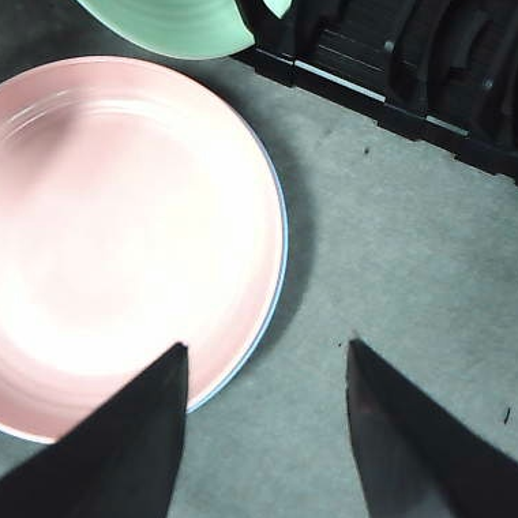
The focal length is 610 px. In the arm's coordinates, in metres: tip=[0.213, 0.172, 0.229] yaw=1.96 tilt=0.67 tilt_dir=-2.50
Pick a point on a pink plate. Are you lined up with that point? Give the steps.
Pink plate: pixel (94, 220)
Spot straight below the gripper: (338, 377)
Error right in the picture ~ -0.136 m
Error up in the picture ~ 0.086 m
Picture right, in the arm's axes = (cos(yaw), sin(yaw)) = (cos(1.96), sin(1.96)) = (-0.379, 0.925)
Picture up, in the arm's axes = (-sin(yaw), cos(yaw)) = (-0.925, -0.379)
Move = error right * picture right + error up * picture up = -0.136 * (-0.379, 0.925) + 0.086 * (-0.925, -0.379) = (-0.028, -0.158) m
Target = tip + move = (0.213, 0.172) + (-0.028, -0.158) = (0.185, 0.014) m
Distance to move = sqrt((-0.028)**2 + (-0.158)**2) = 0.160 m
Lined up (within 0.02 m)? 0.160 >= 0.02, so no
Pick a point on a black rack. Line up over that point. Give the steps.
Black rack: pixel (515, 25)
Spot straight below the gripper: (338, 377)
Error right in the picture ~ 0.084 m
Error up in the picture ~ 0.148 m
Picture right, in the arm's axes = (cos(yaw), sin(yaw)) = (cos(1.96), sin(1.96)) = (-0.379, 0.925)
Picture up, in the arm's axes = (-sin(yaw), cos(yaw)) = (-0.925, -0.379)
Move = error right * picture right + error up * picture up = 0.084 * (-0.379, 0.925) + 0.148 * (-0.925, -0.379) = (-0.169, 0.022) m
Target = tip + move = (0.213, 0.172) + (-0.169, 0.022) = (0.044, 0.194) m
Distance to move = sqrt((-0.169)**2 + 0.022**2) = 0.170 m
Lined up to begin with (within 0.02 m)? 0.170 >= 0.02, so no
